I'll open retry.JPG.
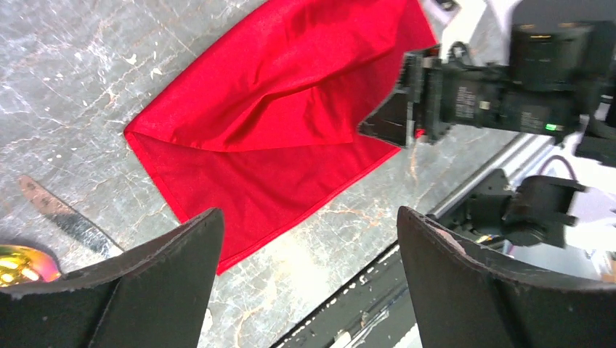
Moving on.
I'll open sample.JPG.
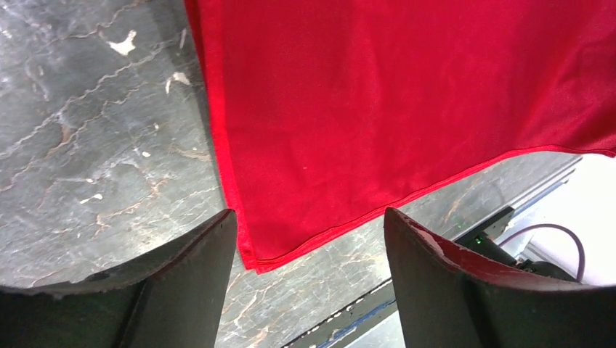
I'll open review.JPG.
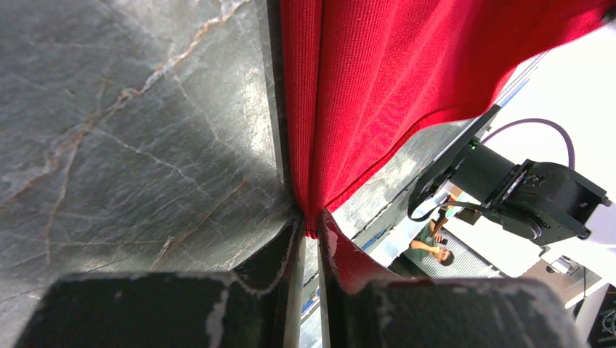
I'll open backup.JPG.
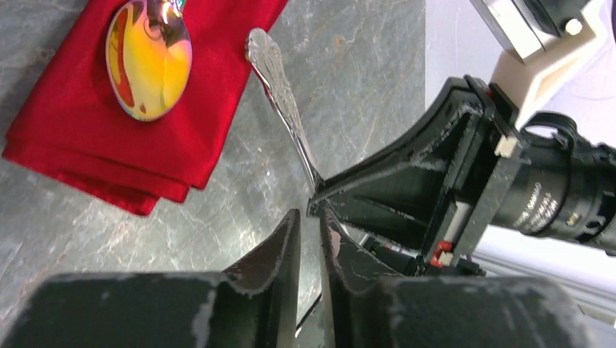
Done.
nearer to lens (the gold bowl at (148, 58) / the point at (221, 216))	the gold bowl at (148, 58)
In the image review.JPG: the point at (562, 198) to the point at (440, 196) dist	135 mm
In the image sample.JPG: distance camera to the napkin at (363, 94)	206 mm
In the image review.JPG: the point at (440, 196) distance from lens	429 mm
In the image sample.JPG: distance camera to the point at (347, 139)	222 mm
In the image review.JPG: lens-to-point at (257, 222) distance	124 mm
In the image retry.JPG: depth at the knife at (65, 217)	291 mm
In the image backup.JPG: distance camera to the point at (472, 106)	152 mm
